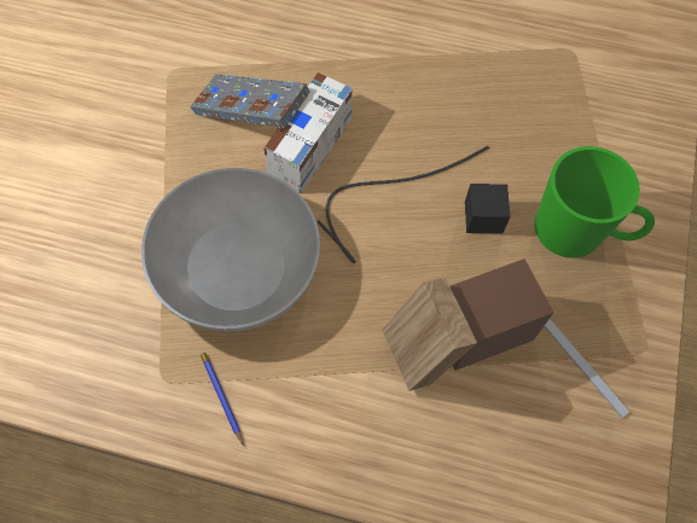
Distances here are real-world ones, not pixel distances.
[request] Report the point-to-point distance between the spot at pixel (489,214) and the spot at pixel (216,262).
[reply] Approx. 32.7cm.
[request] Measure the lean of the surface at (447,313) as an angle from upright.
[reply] Approx. 70°.
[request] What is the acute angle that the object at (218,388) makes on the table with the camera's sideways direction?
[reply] Approx. 63°.
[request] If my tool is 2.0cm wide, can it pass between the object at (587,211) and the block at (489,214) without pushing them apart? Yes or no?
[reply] Yes.
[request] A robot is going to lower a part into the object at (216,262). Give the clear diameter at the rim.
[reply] Approx. 19.4cm.
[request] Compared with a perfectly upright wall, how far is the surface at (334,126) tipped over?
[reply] Approx. 1°.
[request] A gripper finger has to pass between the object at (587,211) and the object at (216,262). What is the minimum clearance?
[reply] Approx. 26.0cm.
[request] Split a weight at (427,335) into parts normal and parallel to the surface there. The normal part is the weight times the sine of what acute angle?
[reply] Approx. 20°.
